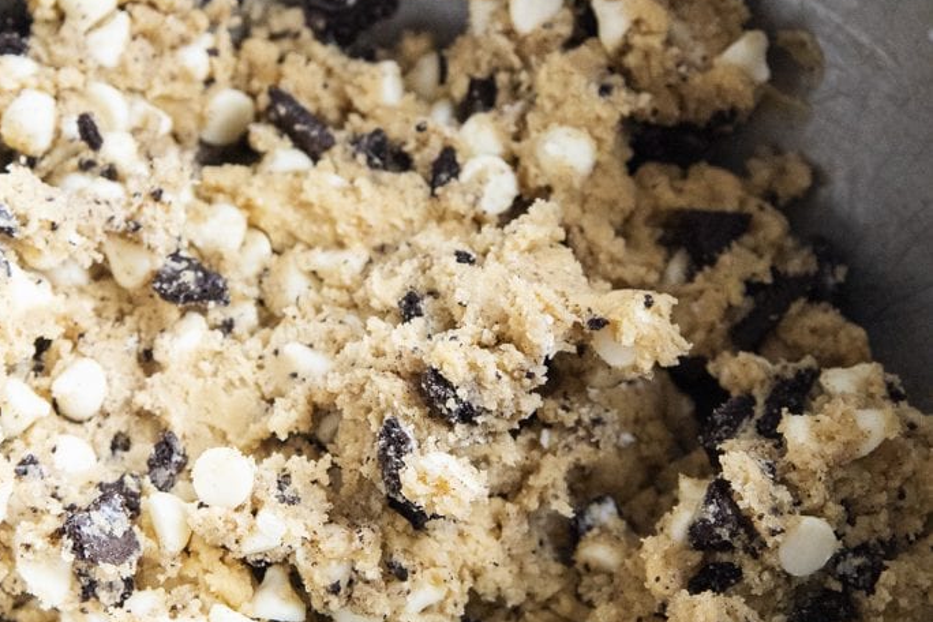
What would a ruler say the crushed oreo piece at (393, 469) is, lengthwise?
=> It measures roughly 1.9cm.
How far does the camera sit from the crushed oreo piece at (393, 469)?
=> Maybe 37.8cm.
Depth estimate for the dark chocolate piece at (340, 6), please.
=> It's roughly 44.9cm from the lens.
